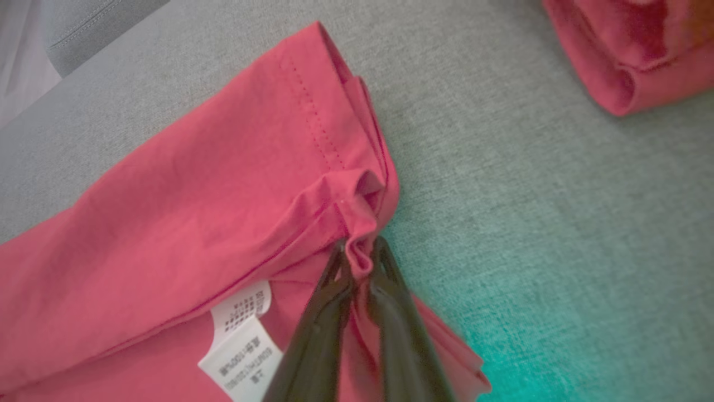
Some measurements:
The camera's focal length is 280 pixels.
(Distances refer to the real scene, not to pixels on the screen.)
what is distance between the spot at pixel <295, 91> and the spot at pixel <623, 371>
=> 13.6 cm
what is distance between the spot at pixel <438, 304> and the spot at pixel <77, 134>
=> 24.2 cm
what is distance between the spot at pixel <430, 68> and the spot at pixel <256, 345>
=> 12.2 cm
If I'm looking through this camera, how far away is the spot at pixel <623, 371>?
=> Maybe 7.7 cm.
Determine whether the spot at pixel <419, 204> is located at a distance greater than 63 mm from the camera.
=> yes
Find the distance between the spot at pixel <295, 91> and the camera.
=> Depth: 9.7 cm.
